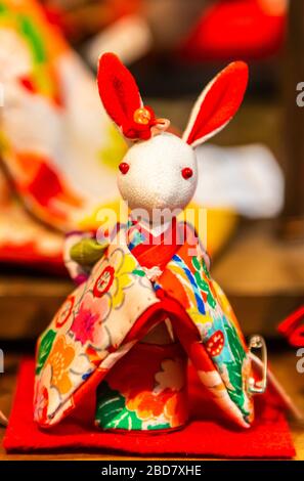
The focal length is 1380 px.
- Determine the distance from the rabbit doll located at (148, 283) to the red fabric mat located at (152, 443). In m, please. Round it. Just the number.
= 0.05
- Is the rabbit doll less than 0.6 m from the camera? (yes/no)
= yes
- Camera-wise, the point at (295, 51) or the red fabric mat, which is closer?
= red fabric mat
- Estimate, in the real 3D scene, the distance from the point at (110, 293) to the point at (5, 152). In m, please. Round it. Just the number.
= 0.15
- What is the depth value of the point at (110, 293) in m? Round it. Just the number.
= 0.42
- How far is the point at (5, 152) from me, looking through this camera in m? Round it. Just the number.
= 0.56
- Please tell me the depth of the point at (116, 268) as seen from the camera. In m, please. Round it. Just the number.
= 0.42
